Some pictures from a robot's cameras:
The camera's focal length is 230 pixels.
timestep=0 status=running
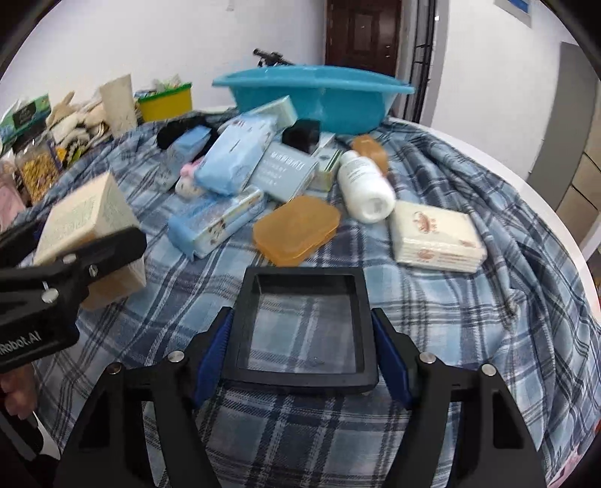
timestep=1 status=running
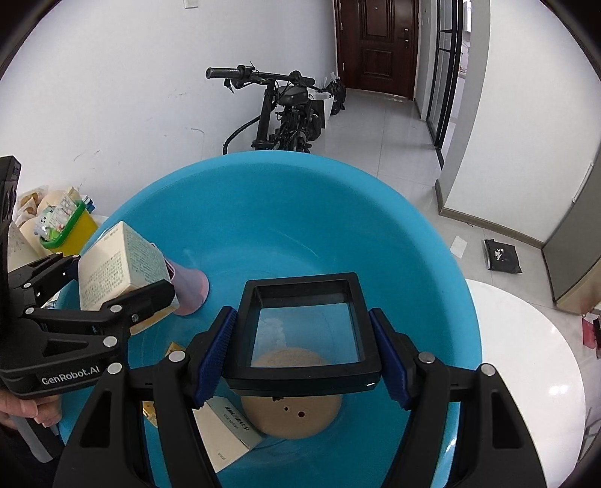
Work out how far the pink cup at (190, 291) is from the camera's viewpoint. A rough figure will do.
Approx. 21cm.
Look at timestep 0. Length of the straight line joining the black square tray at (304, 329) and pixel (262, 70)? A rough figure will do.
Approx. 52cm.
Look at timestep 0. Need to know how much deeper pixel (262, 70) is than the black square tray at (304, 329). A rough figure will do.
Approx. 26cm.
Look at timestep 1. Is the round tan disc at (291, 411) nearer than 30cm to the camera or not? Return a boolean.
True
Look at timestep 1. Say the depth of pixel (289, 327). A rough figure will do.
Approx. 12cm.
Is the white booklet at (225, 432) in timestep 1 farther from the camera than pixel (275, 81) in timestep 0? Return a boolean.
False
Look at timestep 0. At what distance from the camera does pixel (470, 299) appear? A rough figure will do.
Approx. 13cm.
